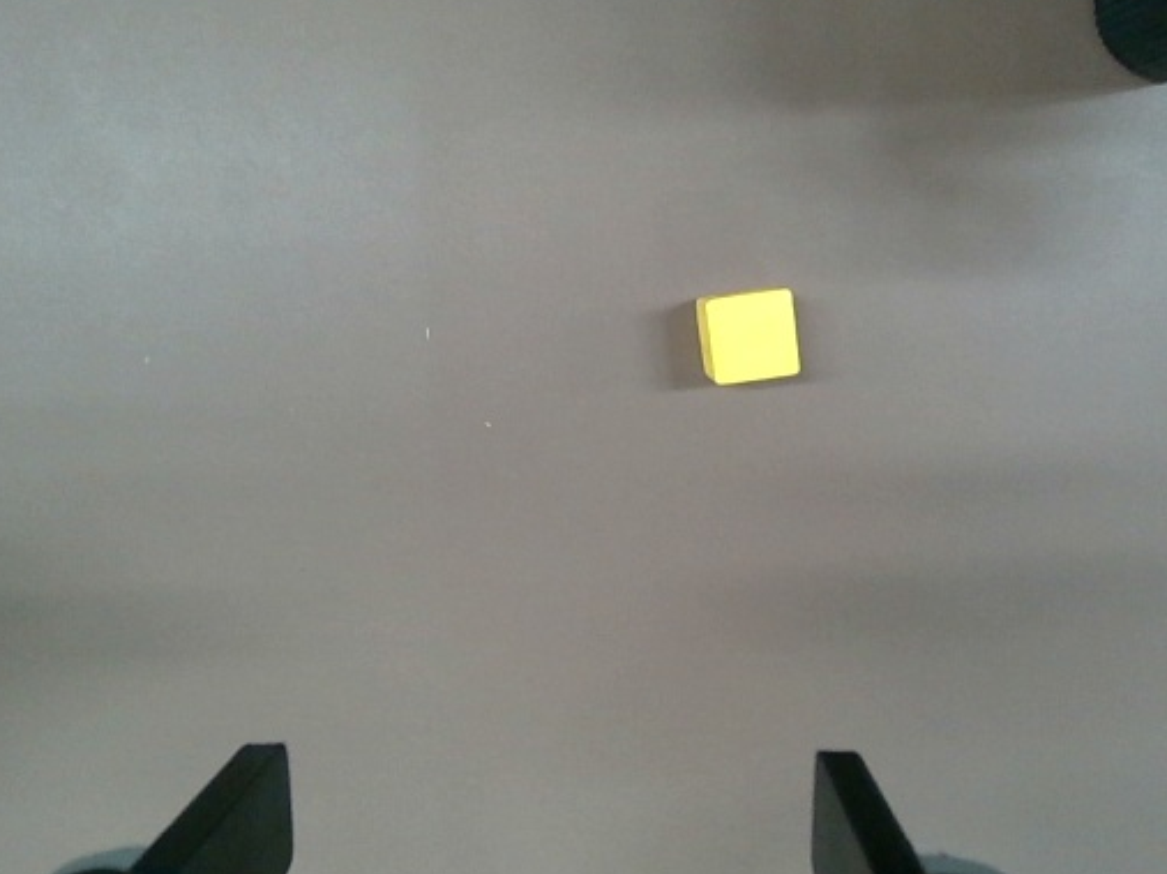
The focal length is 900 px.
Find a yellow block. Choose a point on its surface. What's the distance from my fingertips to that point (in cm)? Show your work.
Where the fingertips would meet: at (560, 773), depth ≈ 16.4 cm
Yellow block: at (748, 328), depth ≈ 50.9 cm
Forward = object depth - fingertip depth = 50.9 - 16.4 = 34.5 cm
Right of the fingertips ≈ 8.4 cm
Down from the fingertips ≈ -12.8 cm
Distance = √(forward² + right² + down²) = √(34.5² + 8.4² + (-12.8)²) = 37.7 cm
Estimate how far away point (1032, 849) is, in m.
0.634
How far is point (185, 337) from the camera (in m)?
0.548
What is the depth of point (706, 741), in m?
0.610
